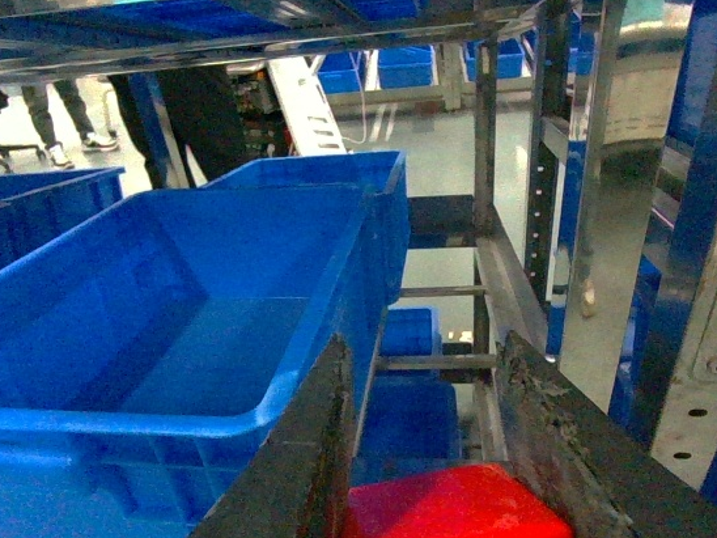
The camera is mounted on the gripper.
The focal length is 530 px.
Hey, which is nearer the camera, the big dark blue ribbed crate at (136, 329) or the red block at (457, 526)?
the red block
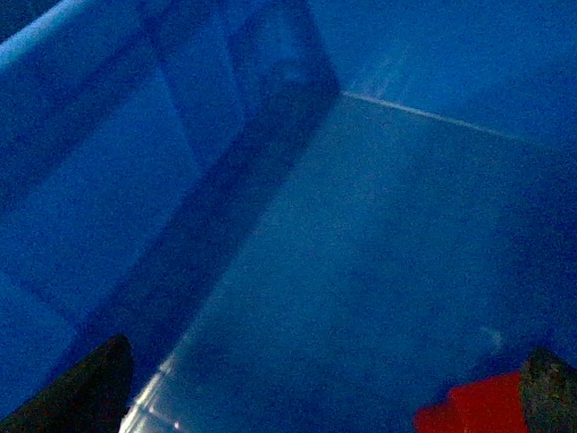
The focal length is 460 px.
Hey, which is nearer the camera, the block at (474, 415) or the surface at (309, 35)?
the block at (474, 415)
